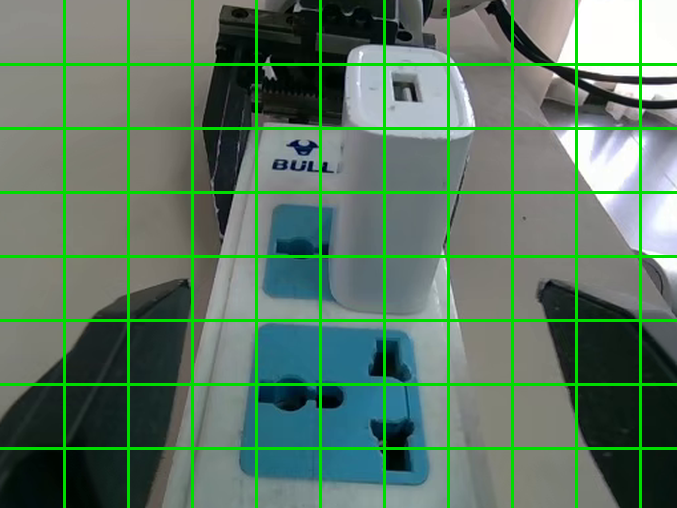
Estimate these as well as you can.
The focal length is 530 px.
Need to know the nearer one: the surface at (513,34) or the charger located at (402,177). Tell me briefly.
That's the charger located at (402,177).
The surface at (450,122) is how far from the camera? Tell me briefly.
Around 8.5 centimetres.
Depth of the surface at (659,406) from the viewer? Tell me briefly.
The camera is 6.9 centimetres from the surface at (659,406).
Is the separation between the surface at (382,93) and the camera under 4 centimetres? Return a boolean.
False
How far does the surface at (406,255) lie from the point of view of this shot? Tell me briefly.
9.7 centimetres or so.
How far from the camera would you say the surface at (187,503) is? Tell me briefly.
7.8 centimetres from the camera.
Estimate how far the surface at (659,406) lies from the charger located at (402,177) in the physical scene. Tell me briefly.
Just about 4.9 centimetres.
